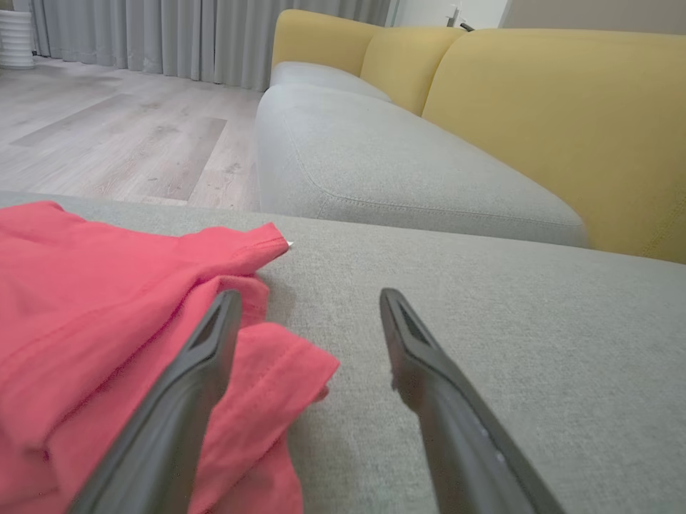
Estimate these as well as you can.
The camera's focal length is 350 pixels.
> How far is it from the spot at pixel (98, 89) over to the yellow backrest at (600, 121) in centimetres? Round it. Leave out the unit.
263
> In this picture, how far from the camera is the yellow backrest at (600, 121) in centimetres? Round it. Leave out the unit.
75
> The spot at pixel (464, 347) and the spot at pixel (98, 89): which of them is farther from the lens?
spot at pixel (98, 89)
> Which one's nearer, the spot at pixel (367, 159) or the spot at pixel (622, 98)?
spot at pixel (367, 159)
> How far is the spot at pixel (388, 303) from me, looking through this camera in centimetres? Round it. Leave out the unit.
10
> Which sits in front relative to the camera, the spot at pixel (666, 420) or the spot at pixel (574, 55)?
spot at pixel (666, 420)
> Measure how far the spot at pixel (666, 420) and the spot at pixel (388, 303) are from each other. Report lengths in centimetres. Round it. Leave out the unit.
20
